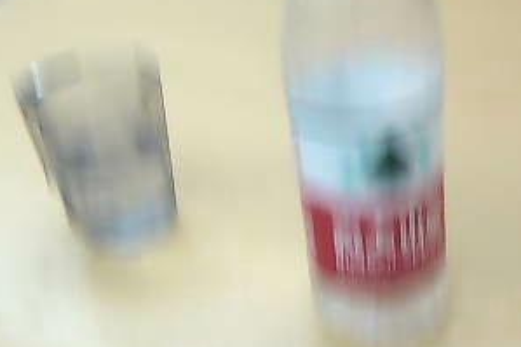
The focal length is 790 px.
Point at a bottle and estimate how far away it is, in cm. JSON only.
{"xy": [361, 39], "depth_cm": 29.9}
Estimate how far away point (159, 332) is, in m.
0.42
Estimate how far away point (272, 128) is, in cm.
58.3
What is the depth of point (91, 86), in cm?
47.2
